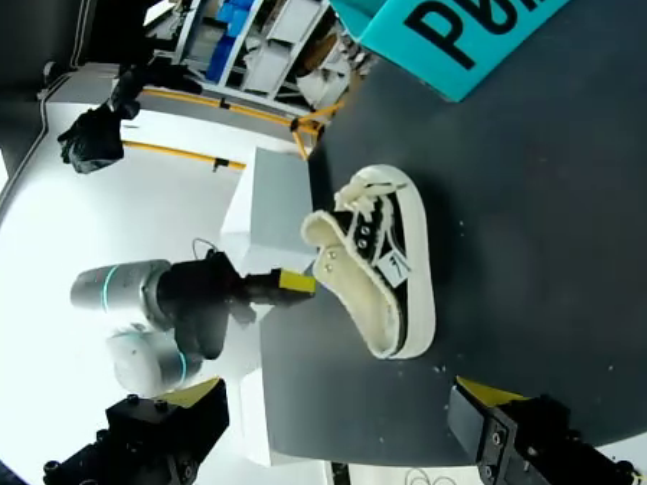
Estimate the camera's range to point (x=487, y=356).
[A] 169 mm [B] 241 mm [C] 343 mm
B

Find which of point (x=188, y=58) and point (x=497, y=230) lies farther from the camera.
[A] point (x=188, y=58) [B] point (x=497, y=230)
A

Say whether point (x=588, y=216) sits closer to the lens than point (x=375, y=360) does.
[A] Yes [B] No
A

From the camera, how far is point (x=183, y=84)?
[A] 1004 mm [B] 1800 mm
B

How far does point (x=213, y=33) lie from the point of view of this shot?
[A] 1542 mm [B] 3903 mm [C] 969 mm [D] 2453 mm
D

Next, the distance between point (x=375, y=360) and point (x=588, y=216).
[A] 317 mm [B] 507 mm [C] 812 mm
A

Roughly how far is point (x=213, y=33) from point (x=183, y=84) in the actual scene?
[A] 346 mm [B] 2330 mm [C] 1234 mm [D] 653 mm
C

